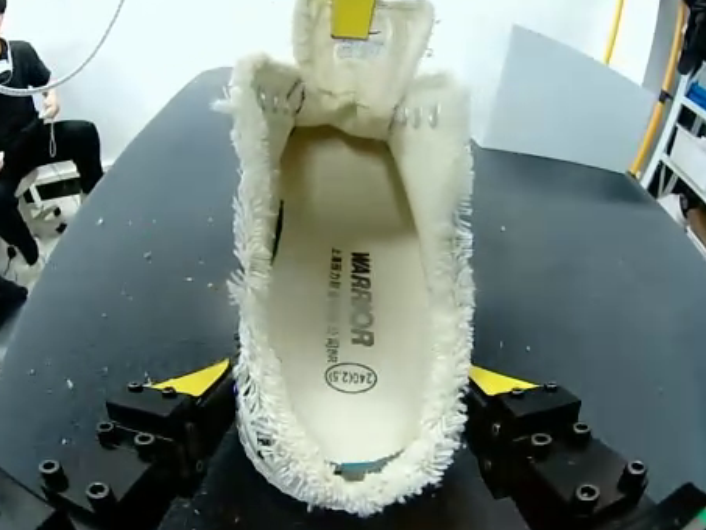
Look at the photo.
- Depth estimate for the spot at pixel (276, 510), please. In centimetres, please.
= 8.8
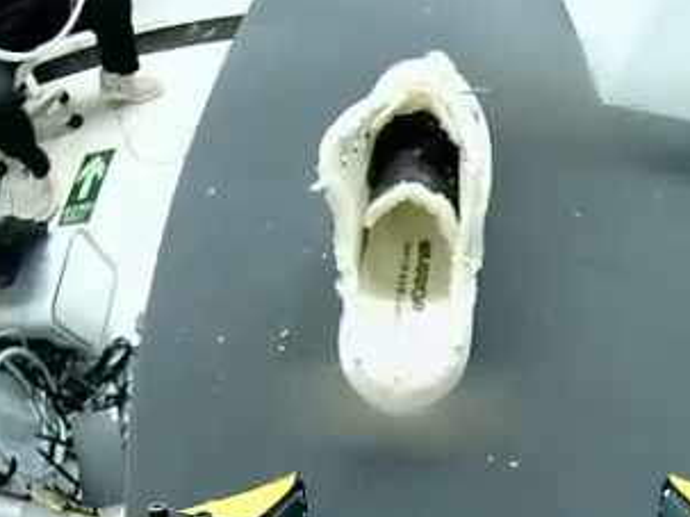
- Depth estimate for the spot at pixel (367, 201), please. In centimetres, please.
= 28.2
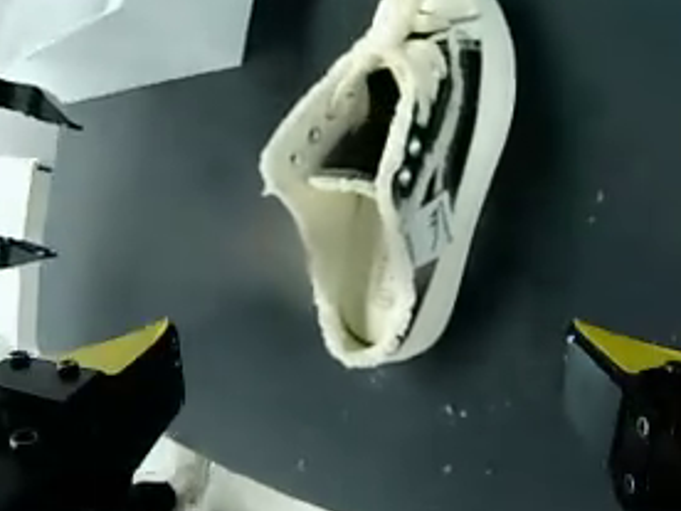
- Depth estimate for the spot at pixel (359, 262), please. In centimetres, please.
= 33.3
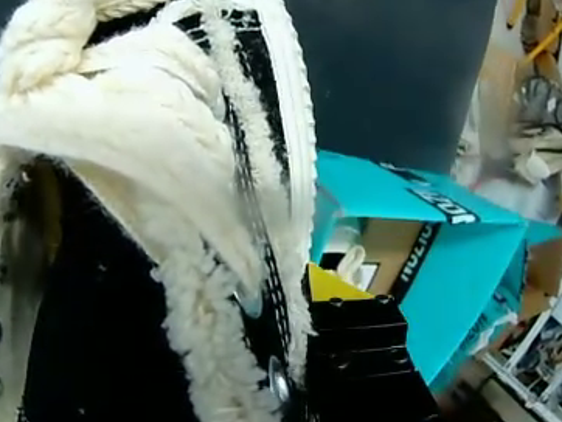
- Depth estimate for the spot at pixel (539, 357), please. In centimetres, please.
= 145.8
